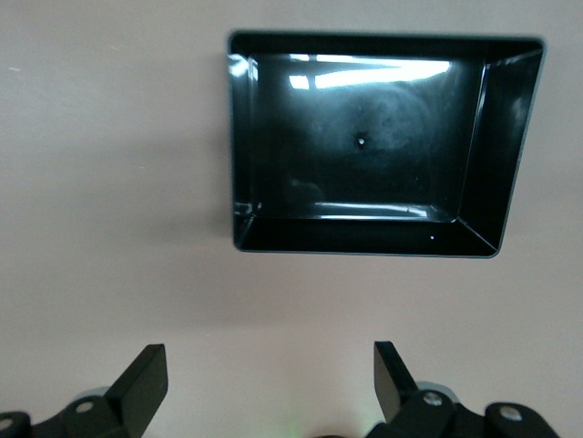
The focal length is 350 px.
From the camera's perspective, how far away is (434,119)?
46.8 cm

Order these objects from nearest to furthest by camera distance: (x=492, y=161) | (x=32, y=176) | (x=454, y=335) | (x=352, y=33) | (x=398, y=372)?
(x=398, y=372) < (x=352, y=33) < (x=492, y=161) < (x=32, y=176) < (x=454, y=335)

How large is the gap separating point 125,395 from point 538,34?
0.559 metres

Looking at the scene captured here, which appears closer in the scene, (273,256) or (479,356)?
(273,256)

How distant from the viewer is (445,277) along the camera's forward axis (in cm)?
54.2

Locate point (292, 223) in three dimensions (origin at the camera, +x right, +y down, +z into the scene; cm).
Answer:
(-0.1, 0.4, 50.4)

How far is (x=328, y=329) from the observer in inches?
22.75

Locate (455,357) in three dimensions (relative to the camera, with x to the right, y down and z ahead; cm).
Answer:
(27.3, 23.0, 58.9)

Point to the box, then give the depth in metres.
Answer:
(364, 239), 0.460 metres

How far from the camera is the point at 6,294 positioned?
571 millimetres

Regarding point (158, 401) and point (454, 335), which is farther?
point (454, 335)

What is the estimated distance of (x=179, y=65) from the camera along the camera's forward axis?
0.452 metres

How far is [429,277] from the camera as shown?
54.3cm

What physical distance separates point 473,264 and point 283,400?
399 millimetres

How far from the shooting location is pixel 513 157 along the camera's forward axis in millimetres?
398

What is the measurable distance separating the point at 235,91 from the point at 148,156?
17.6 centimetres

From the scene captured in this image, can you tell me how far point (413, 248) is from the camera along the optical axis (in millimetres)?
438

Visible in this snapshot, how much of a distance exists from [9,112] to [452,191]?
2.043 ft
